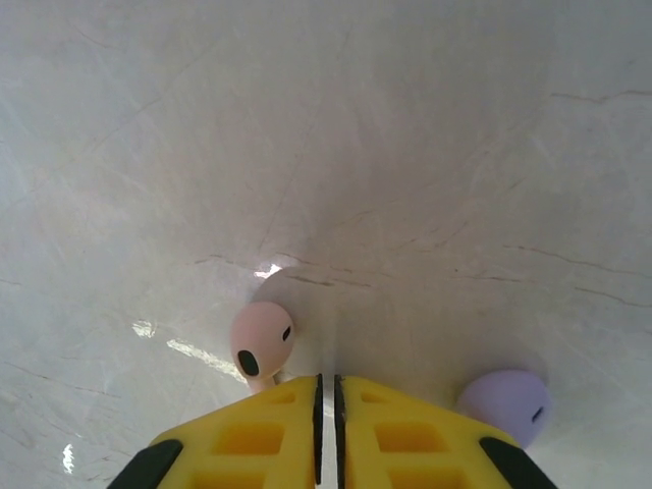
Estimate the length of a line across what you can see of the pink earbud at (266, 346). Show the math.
Actual span ≈ 1.3 cm
Opposite edges: (230, 346), (292, 346)
Span in pixels = 292 - 230 = 62 px
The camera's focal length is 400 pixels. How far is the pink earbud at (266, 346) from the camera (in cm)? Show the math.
Distance from the camera = focal length × actual span / span in pixels = 400 × 1.3 / 62 = 8.4 cm
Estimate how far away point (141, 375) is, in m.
0.113
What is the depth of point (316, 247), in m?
0.081
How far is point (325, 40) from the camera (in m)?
0.065
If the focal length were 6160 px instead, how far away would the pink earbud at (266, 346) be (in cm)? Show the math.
Distance from the camera = focal length × actual span / span in pixels = 6160 × 1.3 / 62 = 129.2 cm
